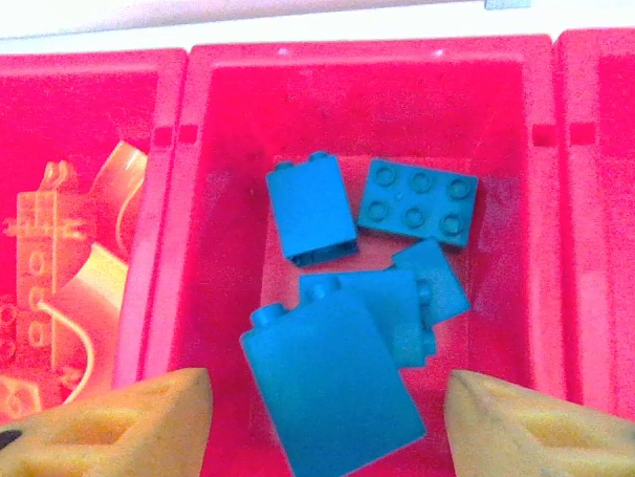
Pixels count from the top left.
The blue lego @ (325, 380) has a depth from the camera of 9.5 centimeters.
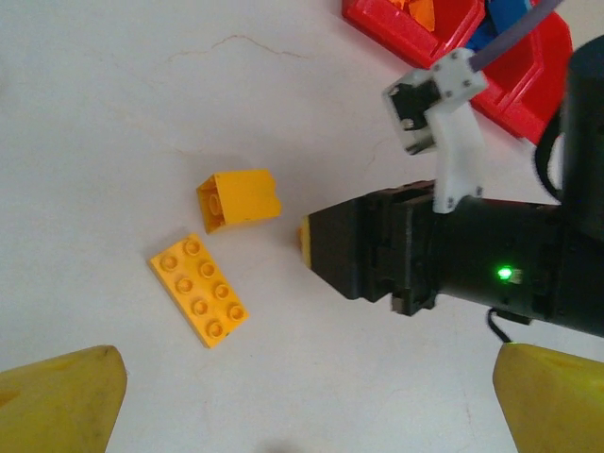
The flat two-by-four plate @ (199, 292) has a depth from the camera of 22.0 centimeters.
